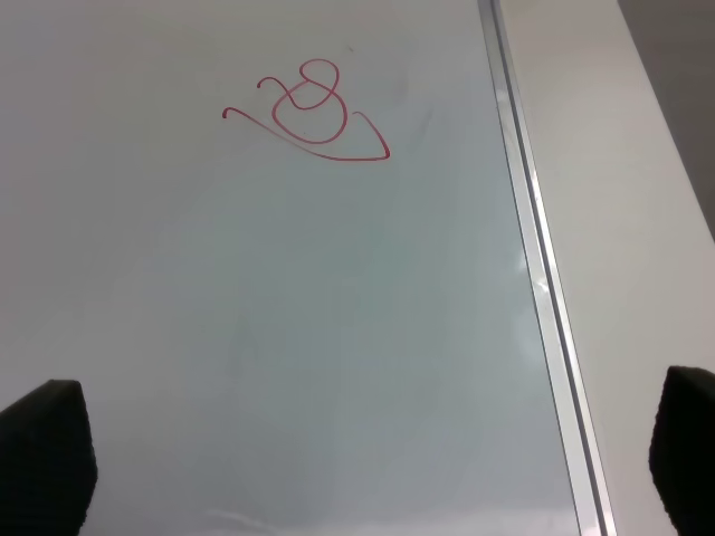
Going by depth from the camera, is the pale table near x=647, y=169 the nearer one relative to pixel x=369, y=442? Answer yes or no.
no

Going by depth from the camera, is pixel x=451, y=146 the nearer one relative to pixel x=129, y=462? Answer yes or no.
no

Going by depth from the camera, is pixel x=94, y=111 the nearer one relative to pixel x=415, y=383? Answer yes or no.
no

Going by depth from the camera, is pixel x=541, y=63 the nearer one relative to pixel x=602, y=250? Answer yes or no.
no

how far between the pale table near x=647, y=169 and pixel x=541, y=63
I'd say 15.7 centimetres.

